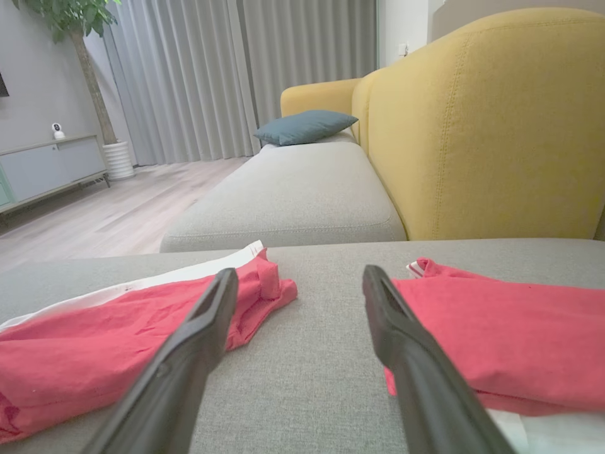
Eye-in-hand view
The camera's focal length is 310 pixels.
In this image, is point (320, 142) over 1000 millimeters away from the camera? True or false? true
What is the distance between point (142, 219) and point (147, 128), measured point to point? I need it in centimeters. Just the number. 247.5
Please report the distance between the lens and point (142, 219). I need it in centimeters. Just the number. 193.4
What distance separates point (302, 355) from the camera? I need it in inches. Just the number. 10.0
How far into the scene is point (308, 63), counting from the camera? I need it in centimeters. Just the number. 352.3
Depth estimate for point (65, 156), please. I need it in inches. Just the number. 99.0
